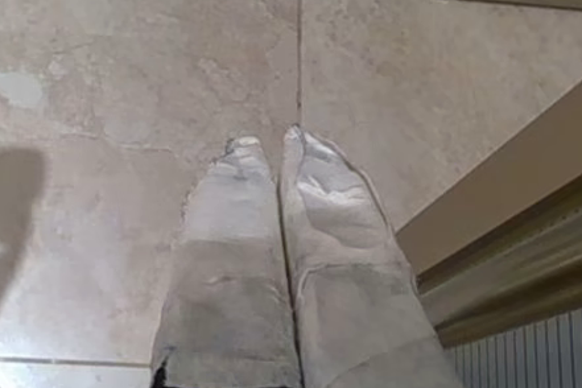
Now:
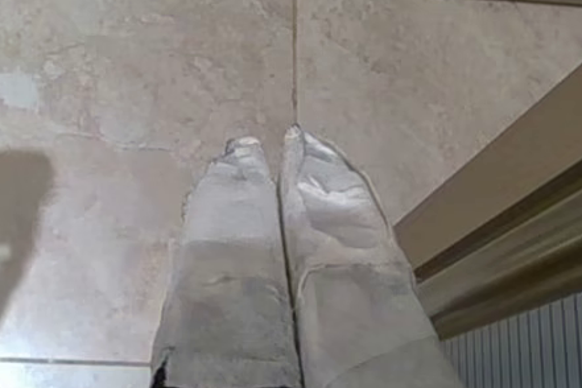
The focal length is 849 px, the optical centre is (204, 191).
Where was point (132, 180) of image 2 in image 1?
[135, 181]
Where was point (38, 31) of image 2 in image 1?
[43, 30]
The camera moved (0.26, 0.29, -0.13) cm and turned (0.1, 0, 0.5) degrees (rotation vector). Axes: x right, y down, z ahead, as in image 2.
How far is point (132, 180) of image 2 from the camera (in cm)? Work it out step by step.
In image 1: (135, 181)
Lens distortion: small
Corrected for the turn = (135, 181) rotated by (-0.1, 0, -0.5) degrees = (135, 183)
Disparity in x = 135 − 132 = 3 px, too small to triangulate
Depth ≈ 77.9 cm
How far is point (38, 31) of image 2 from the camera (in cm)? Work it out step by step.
In image 1: (43, 30)
Lens distortion: small
Corrected for the turn = (43, 30) rotated by (-0.1, 0, -0.5) degrees = (42, 33)
Disparity in x = 42 − 38 = 4 px, too small to triangulate
Depth ≈ 81.1 cm
